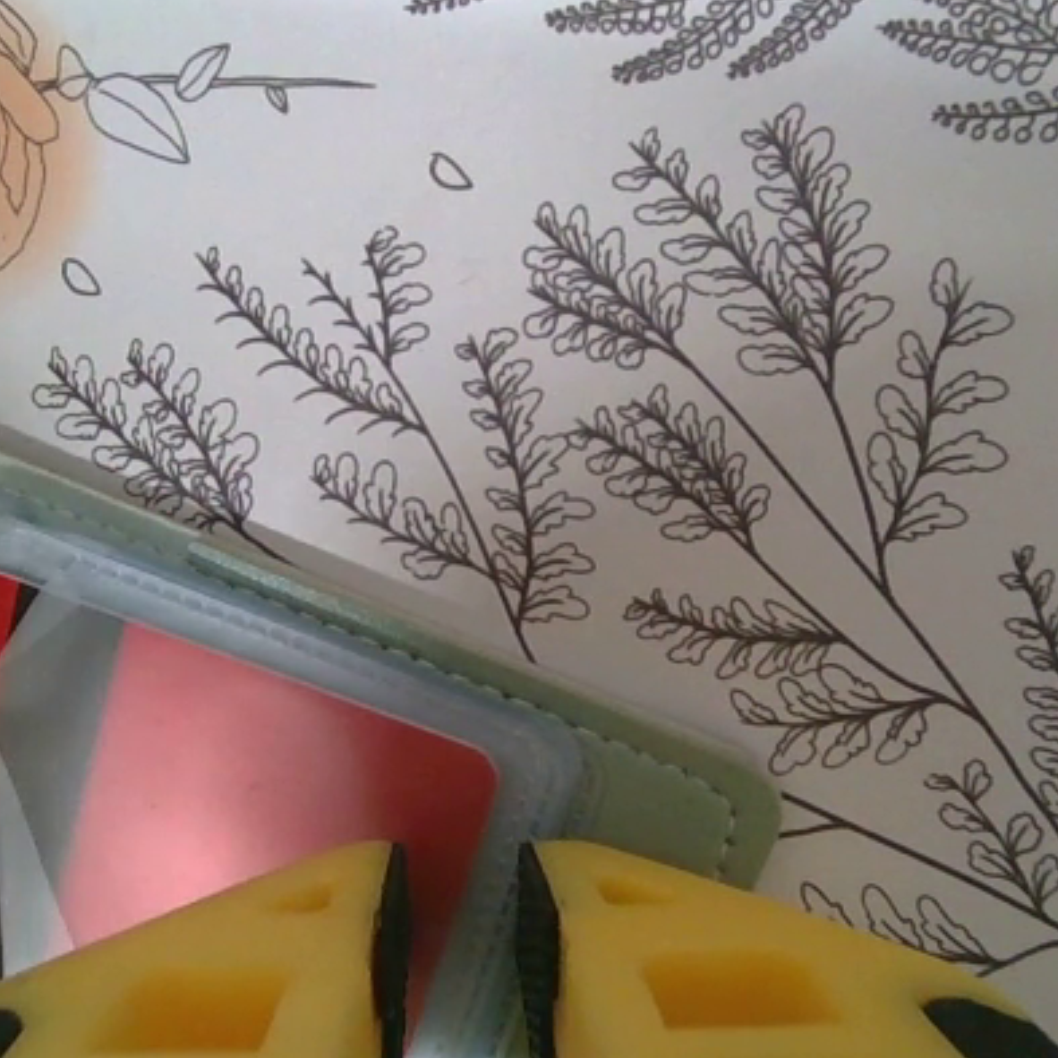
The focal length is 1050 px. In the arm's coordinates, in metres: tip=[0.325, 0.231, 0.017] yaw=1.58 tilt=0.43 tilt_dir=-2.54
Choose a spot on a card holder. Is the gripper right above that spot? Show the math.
Card holder: pixel (586, 763)
Going straight down, the gripper lands at: (467, 887)
Error right in the picture ≈ 0.010 m
Error up in the picture ≈ 0.012 m
Picture right, in the arm's axes = (cos(yaw), sin(yaw)) = (cos(1.58), sin(1.58)) = (-0.009, 1.000)
Picture up, in the arm's axes = (-sin(yaw), cos(yaw)) = (-1.000, -0.009)
Move = error right × picture right + error up × picture up = 0.010 × (-0.009, 1.000) + 0.012 × (-1.000, -0.009) = (-0.012, 0.010) m
Target = tip + move = (0.325, 0.231) + (-0.012, 0.010) = (0.313, 0.241) m
Length of the move = √((-0.012)² + 0.010²) = 0.016 m
Lined up (within 0.02 m)? 0.016 < 0.02, so yes
